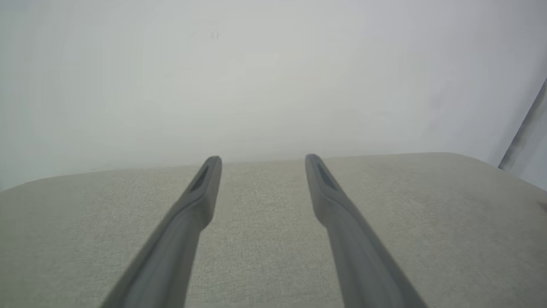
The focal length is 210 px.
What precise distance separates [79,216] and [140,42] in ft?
1.282

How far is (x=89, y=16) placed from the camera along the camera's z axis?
1.397 feet

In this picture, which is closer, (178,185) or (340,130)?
(178,185)

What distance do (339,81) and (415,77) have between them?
266 mm

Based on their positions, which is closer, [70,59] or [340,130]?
[70,59]

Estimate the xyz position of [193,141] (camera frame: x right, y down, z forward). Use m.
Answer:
(-0.224, -0.036, 0.596)

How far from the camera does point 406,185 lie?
39.9cm

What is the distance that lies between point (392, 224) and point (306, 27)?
0.485 m

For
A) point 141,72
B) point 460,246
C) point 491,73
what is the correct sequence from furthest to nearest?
point 491,73
point 141,72
point 460,246

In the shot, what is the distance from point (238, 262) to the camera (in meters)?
0.238

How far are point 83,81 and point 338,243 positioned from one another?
0.656 meters

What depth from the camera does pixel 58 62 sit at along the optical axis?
0.450 meters

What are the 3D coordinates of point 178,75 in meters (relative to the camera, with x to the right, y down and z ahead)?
(-0.235, -0.195, 0.514)

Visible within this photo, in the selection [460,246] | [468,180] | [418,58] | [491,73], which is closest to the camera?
[460,246]

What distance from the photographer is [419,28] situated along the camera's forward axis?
58.6 centimetres

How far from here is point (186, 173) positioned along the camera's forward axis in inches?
16.38

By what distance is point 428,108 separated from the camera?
28.19 inches

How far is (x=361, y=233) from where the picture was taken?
6.5 cm

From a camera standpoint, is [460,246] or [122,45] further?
[122,45]

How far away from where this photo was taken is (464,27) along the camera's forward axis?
61.0cm

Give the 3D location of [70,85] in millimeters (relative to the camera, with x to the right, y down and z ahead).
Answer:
(-482, -163, 476)

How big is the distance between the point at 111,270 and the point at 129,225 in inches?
2.57

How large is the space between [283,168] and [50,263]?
35.7 centimetres
